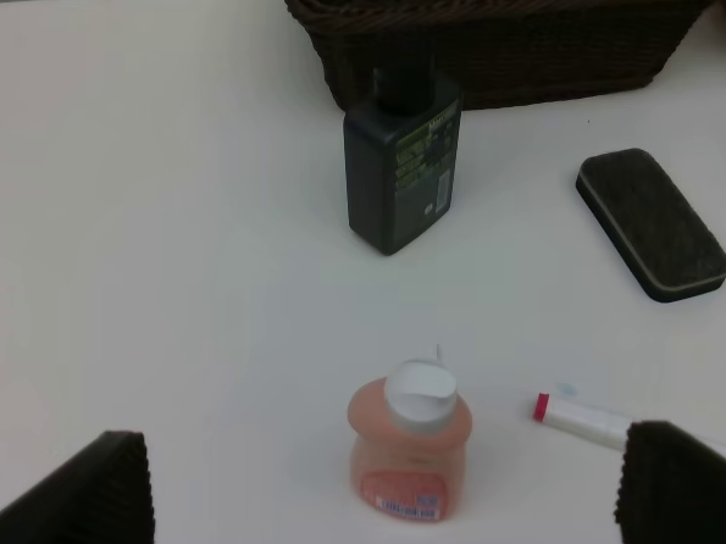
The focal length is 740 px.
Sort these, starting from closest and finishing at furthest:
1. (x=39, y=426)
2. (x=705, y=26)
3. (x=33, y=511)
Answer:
(x=33, y=511) < (x=39, y=426) < (x=705, y=26)

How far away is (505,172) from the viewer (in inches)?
19.22

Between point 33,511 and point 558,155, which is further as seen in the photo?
point 558,155

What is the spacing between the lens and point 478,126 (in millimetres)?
516

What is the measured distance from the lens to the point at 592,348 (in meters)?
0.41

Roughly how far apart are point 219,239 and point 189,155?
0.261 ft

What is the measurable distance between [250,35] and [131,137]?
13.7 cm

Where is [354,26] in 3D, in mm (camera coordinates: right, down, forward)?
(-5, -144, 434)

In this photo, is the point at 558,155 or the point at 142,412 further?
the point at 558,155

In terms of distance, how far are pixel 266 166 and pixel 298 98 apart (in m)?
0.07

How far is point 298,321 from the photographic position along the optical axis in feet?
1.37

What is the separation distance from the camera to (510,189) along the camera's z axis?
18.86 inches

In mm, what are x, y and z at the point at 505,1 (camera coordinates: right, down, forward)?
(83, -157, 433)

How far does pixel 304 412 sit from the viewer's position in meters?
0.38

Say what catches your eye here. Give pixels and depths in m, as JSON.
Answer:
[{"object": "pink bottle", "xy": [410, 450], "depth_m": 0.303}]

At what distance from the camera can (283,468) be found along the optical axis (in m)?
0.37

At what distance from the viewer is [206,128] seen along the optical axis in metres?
0.52

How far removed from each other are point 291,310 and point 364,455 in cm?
11.7
